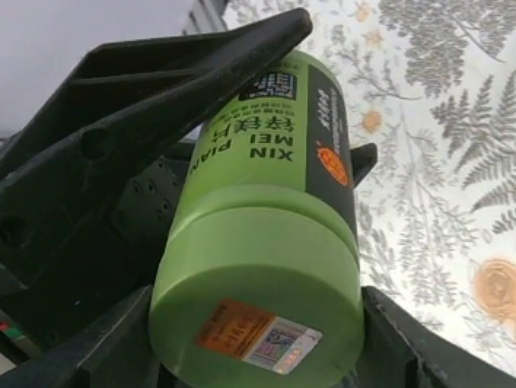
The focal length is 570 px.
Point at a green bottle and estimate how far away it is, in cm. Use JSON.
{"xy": [257, 299], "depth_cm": 12.2}
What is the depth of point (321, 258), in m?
0.122
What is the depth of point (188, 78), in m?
0.176
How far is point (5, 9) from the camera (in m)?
0.668
